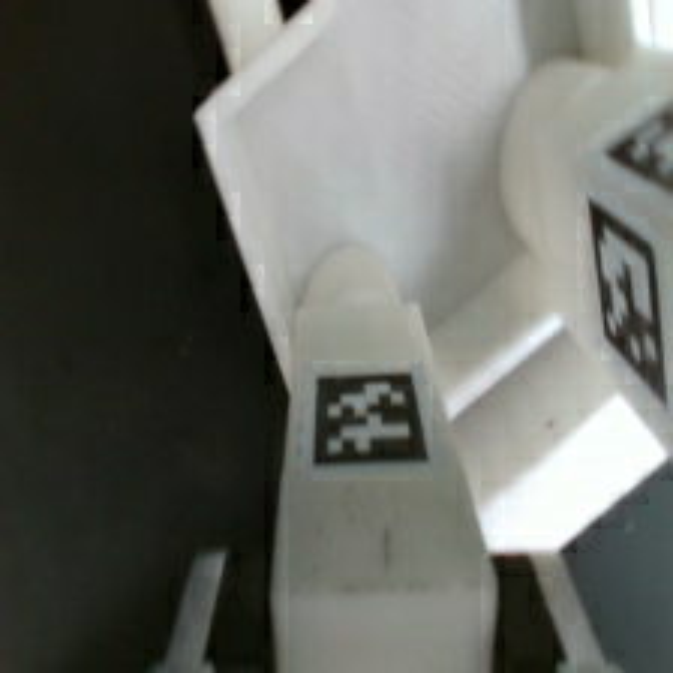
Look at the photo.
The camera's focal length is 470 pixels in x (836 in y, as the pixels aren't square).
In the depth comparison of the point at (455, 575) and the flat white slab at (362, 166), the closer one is the point at (455, 575).
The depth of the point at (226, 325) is 0.150 m.
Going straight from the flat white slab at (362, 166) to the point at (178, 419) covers 0.075 m.
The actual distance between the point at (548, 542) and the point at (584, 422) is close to 0.023 m.
